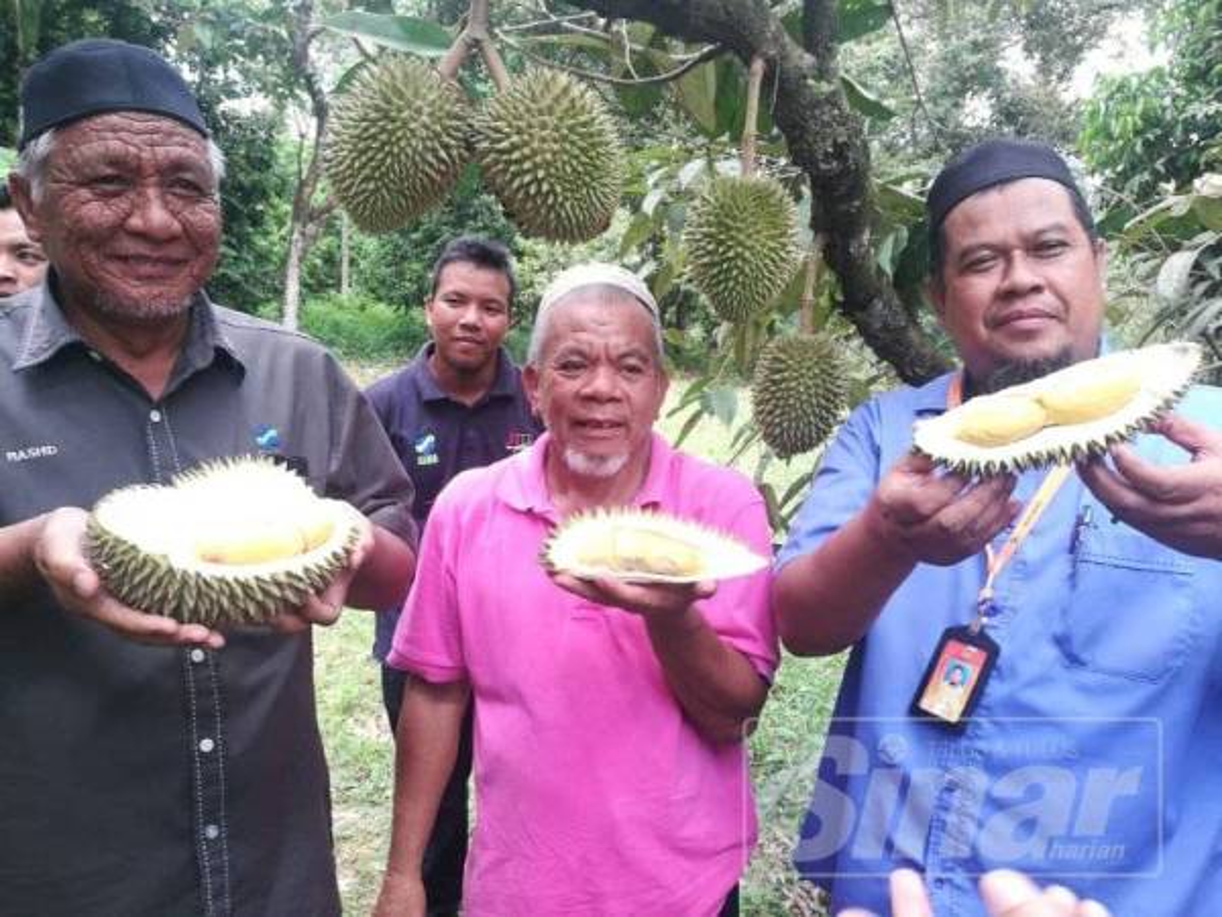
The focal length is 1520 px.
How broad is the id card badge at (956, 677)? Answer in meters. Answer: Somewhere near 0.06m.
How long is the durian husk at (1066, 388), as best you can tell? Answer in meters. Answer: I make the durian husk at (1066, 388) about 0.26m.
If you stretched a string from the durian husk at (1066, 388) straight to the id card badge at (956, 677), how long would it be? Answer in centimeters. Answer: They're about 30cm apart.
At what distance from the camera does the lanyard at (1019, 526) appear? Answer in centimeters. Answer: That's 154cm.
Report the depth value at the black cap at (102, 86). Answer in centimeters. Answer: The camera is 152cm from the black cap at (102, 86).
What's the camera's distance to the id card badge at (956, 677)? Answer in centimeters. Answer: The camera is 150cm from the id card badge at (956, 677).
